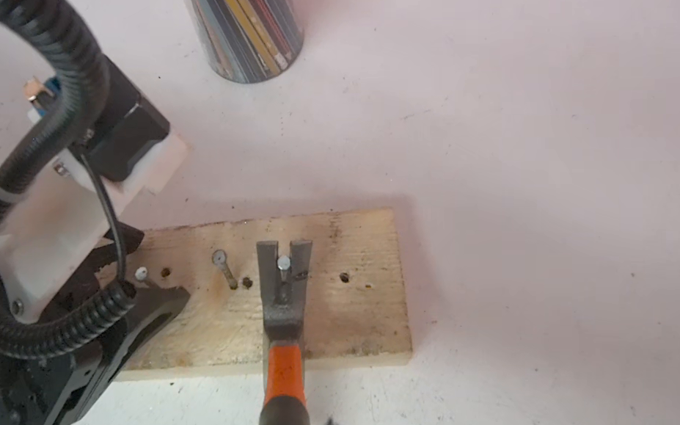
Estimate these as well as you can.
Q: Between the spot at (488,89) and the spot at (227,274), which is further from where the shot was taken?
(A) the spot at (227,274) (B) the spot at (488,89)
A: B
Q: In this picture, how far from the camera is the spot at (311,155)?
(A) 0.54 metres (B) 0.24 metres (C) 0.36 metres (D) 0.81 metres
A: C
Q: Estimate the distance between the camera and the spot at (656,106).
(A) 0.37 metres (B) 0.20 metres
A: A
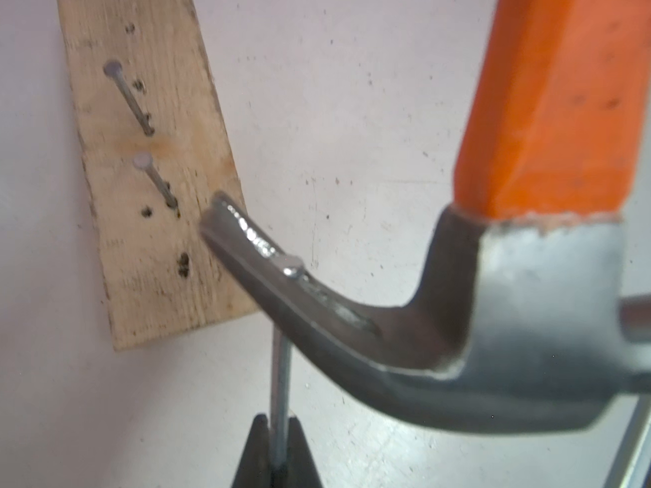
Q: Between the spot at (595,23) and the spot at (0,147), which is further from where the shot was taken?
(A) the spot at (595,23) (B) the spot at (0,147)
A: B
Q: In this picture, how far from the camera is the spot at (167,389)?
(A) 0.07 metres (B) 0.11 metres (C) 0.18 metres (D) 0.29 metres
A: C
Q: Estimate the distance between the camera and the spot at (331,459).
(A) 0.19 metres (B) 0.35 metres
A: A
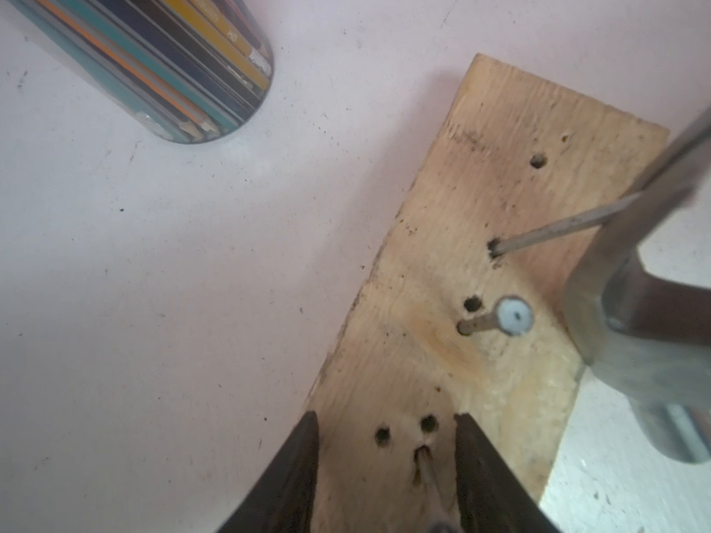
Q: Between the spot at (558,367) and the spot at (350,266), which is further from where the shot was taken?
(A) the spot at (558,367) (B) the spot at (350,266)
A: B
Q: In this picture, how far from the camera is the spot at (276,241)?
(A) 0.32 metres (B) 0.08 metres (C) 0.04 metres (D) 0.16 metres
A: D
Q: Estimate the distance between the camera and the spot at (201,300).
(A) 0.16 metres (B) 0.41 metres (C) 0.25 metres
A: A
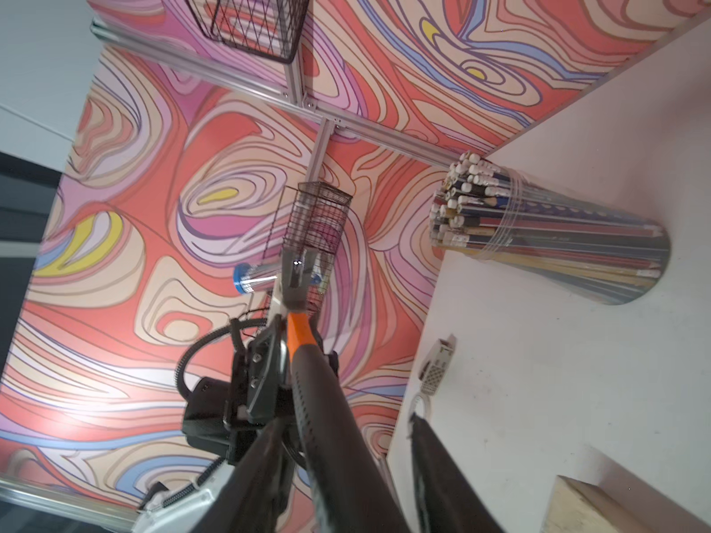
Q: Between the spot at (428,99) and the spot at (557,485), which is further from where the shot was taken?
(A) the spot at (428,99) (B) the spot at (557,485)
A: A
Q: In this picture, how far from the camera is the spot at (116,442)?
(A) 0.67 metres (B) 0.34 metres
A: A
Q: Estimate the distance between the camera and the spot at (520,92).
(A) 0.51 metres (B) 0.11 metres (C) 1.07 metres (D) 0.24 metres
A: A
